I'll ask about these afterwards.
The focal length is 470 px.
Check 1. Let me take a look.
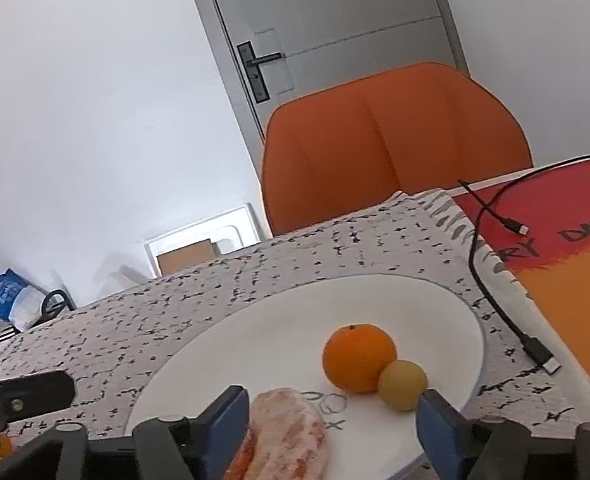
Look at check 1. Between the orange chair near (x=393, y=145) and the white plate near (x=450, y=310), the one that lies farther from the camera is the orange chair.
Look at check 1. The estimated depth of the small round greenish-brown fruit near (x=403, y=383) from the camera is 8.9 in.
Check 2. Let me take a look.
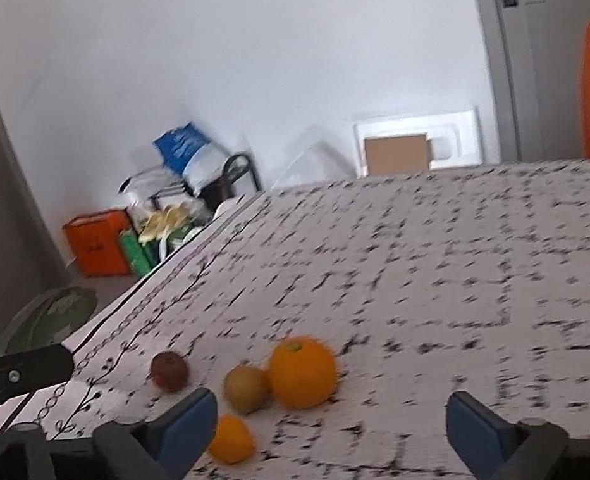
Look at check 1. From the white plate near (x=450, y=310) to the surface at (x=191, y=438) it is 7.5 in.
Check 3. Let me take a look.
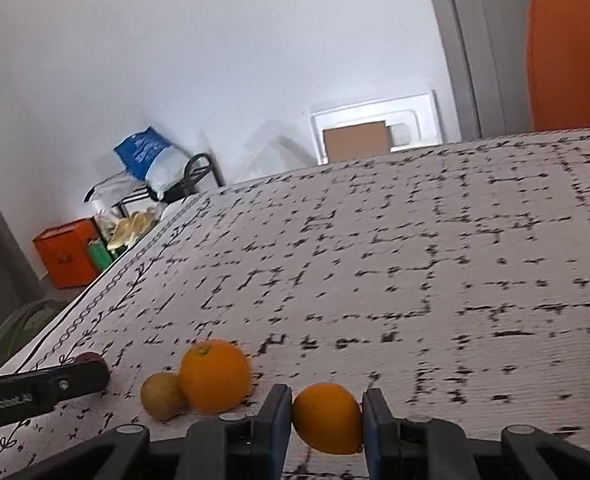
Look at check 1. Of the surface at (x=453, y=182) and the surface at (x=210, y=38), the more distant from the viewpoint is the surface at (x=210, y=38).
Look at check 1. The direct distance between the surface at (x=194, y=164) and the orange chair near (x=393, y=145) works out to 43.9 in.
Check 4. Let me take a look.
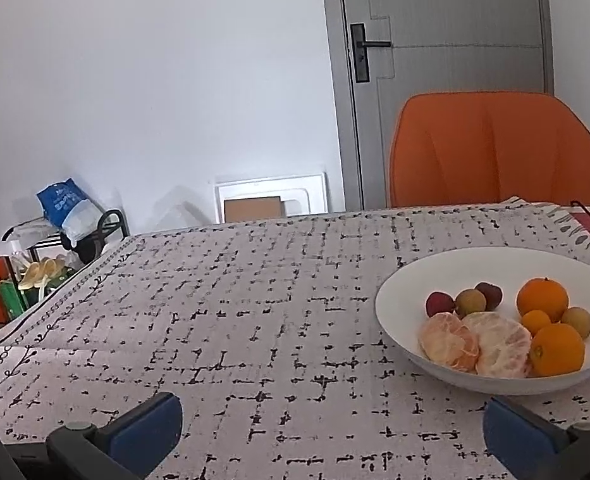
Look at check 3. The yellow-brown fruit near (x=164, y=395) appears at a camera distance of 9.2 in.
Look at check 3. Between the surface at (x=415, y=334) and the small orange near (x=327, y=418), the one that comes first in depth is the small orange near (x=327, y=418).
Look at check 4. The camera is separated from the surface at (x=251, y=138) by 74.8 in.
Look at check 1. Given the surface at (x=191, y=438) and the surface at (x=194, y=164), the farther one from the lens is the surface at (x=194, y=164).
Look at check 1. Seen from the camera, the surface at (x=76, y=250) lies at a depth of 75.1 in.
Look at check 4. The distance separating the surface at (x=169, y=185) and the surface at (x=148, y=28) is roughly 27.5 in.
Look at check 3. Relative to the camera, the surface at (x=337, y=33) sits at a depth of 61.9 in.
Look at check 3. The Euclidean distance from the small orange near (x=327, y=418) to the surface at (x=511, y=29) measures 63.8 in.
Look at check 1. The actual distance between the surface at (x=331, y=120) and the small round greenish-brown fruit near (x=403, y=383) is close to 26.4 in.
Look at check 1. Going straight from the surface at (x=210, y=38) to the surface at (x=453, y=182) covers 47.3 in.
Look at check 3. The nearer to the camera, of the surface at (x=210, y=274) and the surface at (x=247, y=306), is the surface at (x=247, y=306).
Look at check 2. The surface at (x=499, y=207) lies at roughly 14.9 in from the camera.
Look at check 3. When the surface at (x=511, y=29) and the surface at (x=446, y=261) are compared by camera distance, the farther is the surface at (x=511, y=29).
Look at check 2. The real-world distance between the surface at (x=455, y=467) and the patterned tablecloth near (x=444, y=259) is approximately 6.8 in.
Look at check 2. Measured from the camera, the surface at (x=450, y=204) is 16.3 in away.
